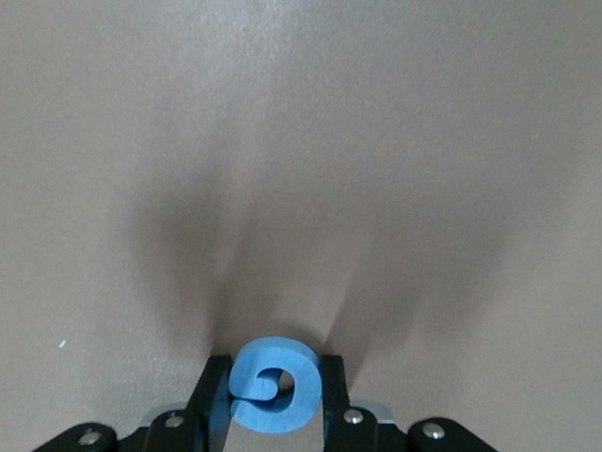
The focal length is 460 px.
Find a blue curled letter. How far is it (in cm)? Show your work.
Location: (261, 409)
Opposite edges: (275, 337), (275, 432)
Span in the image = 432 - 337 = 95 px
Physical span ≈ 3.0 cm
Distance from the camera = focal length * physical span / span in the image = 460 * 3.0 / 95 = 14.5 cm
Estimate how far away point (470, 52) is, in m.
0.14
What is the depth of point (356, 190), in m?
0.15
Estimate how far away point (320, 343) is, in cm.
15.7
